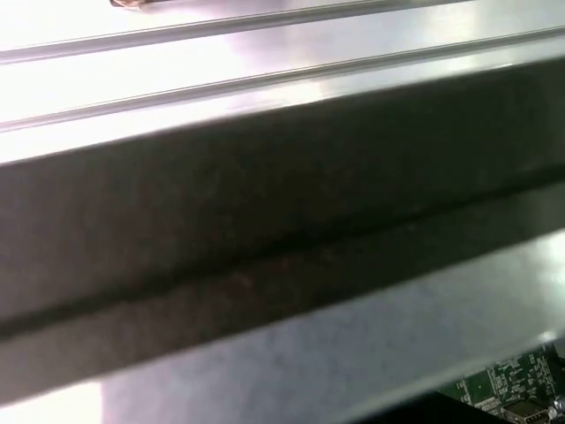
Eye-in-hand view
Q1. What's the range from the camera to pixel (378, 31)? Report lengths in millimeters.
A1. Pixel (378, 31) has a depth from the camera of 228mm.

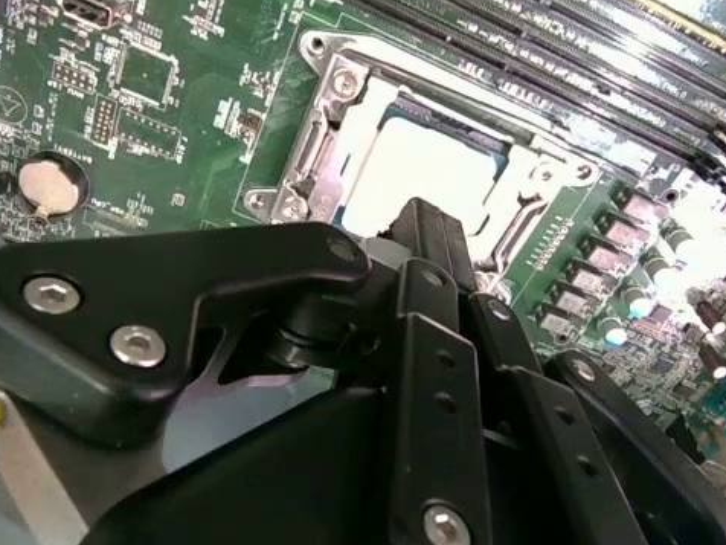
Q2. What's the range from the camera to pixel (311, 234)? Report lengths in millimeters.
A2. Pixel (311, 234) has a depth from the camera of 115mm.

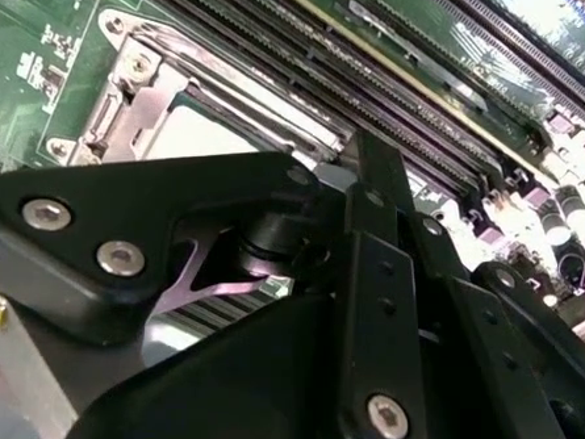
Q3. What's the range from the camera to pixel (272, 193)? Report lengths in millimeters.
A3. Pixel (272, 193) has a depth from the camera of 106mm.

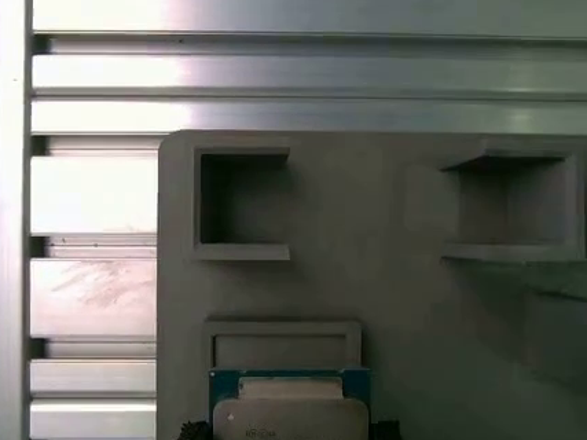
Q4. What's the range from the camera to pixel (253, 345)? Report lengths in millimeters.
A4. Pixel (253, 345) has a depth from the camera of 195mm.

